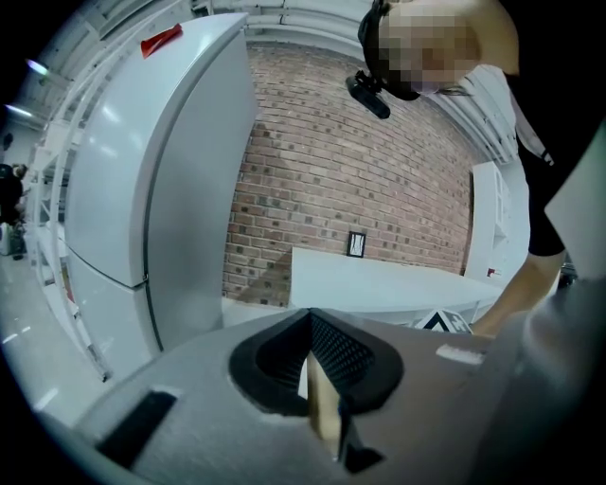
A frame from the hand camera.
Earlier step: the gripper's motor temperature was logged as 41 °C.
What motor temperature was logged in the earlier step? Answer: 41 °C
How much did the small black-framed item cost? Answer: Can't tell from the photo.
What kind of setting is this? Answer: It is an indoor room with a brick wall and white furniture.
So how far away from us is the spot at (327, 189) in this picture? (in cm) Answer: approx. 81 cm
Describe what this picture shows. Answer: A fisheye view from a gripper shows its black jaws in front, a tall pale fridge-like cabinet on the left, a brick wall behind, and a person in black leaning in on the right.
